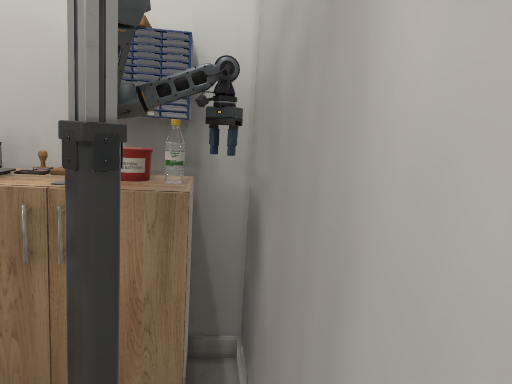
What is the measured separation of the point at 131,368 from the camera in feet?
3.99

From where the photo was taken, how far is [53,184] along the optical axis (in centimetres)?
114.1

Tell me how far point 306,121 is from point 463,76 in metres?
0.45

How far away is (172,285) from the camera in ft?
3.90

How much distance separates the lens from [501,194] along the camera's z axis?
0.24 m

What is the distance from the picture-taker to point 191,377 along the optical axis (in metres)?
1.55

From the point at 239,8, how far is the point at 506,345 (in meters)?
1.51

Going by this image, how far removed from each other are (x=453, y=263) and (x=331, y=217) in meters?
0.28

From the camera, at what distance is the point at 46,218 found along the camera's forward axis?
3.645ft

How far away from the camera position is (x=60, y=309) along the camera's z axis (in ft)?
3.80

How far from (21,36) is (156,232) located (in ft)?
3.04

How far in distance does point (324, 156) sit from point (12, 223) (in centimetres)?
95.4

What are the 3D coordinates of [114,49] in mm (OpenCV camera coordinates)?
(-154, -155, 421)

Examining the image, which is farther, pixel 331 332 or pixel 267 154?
pixel 267 154

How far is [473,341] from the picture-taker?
0.864 feet

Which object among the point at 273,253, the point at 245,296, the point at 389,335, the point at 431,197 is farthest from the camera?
the point at 245,296

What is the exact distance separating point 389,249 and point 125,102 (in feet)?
2.69

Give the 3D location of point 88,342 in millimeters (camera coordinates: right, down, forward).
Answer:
(-192, 172, 441)

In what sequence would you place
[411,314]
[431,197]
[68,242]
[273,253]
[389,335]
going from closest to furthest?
[431,197], [411,314], [389,335], [68,242], [273,253]

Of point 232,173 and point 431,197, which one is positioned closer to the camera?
point 431,197

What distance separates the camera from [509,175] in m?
0.24

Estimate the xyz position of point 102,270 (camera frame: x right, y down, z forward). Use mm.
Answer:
(-175, 89, 439)

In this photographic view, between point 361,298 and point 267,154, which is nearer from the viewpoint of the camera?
point 361,298
